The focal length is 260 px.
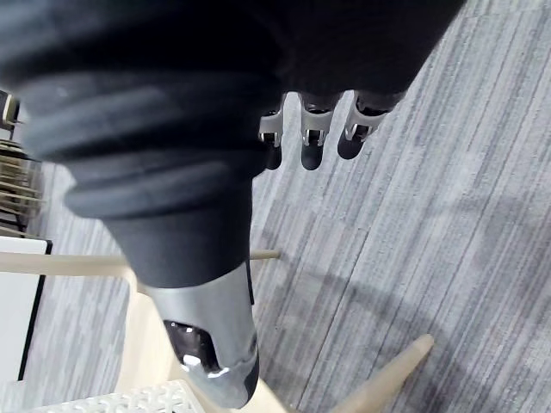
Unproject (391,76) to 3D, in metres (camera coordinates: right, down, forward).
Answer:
(0.039, -0.045, 0.084)

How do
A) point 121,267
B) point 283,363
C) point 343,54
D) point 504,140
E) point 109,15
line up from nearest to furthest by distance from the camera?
point 109,15
point 343,54
point 121,267
point 504,140
point 283,363

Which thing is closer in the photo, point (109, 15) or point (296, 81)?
point (109, 15)

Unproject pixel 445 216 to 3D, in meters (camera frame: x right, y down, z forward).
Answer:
(0.362, 0.001, 0.534)

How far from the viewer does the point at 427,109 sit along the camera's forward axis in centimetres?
59.5

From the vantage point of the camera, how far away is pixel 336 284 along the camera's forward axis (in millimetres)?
654

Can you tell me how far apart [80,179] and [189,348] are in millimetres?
47

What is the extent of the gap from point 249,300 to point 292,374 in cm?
72.8

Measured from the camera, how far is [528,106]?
0.480m

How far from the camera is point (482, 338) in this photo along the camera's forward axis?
46.0 centimetres

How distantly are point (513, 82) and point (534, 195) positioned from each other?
234 mm

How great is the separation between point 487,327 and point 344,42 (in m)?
0.596

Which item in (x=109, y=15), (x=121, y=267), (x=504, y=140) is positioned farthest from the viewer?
(x=504, y=140)

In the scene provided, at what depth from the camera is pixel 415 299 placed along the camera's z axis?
538 millimetres

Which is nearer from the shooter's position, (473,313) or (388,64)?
(388,64)

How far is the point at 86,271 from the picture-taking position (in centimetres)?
38.2

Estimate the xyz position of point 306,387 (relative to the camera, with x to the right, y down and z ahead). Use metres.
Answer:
(0.094, 0.432, 0.649)

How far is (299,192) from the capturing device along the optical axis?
0.782 metres

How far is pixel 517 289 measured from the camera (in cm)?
44.3

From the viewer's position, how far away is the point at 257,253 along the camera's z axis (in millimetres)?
800

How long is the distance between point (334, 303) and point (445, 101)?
0.529 meters

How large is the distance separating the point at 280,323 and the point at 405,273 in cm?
36.6

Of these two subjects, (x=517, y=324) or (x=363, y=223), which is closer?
(x=517, y=324)
